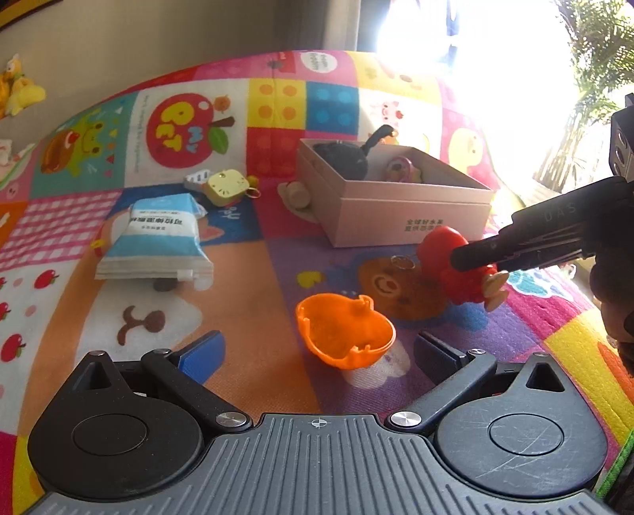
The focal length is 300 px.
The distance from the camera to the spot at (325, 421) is 0.061 metres.
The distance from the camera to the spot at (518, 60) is 1.423 metres.
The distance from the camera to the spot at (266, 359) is 0.174 metres.
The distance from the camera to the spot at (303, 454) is 0.050 metres.
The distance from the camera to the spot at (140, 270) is 0.198 metres.
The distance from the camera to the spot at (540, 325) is 0.210 metres.
